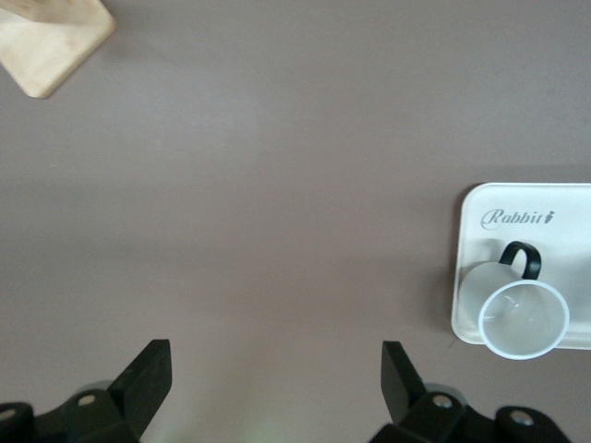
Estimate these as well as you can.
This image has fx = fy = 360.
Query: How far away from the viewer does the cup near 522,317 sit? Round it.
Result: 46 centimetres.
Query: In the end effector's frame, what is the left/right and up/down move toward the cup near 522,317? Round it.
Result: 30 centimetres right and 8 centimetres down.
